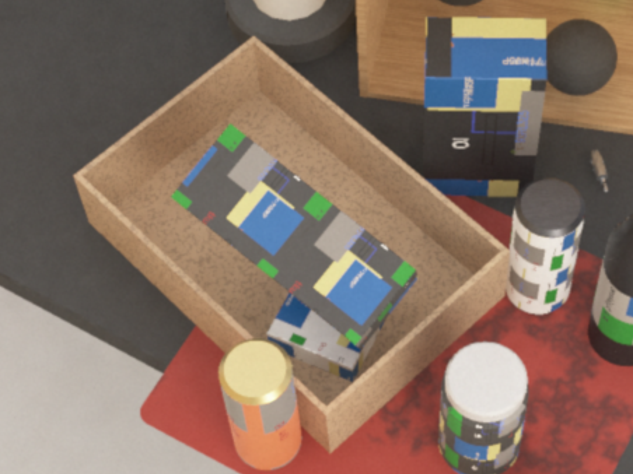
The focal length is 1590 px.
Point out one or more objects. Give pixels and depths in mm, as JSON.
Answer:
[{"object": "box", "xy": [296, 235], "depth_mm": 1203}]

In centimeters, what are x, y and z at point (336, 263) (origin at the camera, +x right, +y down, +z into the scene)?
(1.5, 2.0, 119.8)

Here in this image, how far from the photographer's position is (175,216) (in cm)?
136.1

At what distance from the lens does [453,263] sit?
132.5 cm

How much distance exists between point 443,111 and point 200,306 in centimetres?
24.7

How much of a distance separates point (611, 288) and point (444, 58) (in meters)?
0.22

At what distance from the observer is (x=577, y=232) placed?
47.28 inches

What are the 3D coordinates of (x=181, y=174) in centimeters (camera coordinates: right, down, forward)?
(-11.8, -5.5, 138.2)

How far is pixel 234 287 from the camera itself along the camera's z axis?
52.10 inches

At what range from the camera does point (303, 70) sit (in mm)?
1436

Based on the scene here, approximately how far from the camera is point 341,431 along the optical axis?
123.2cm

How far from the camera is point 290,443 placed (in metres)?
1.22

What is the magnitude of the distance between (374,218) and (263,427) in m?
0.26

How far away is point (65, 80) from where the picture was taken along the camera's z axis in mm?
1442
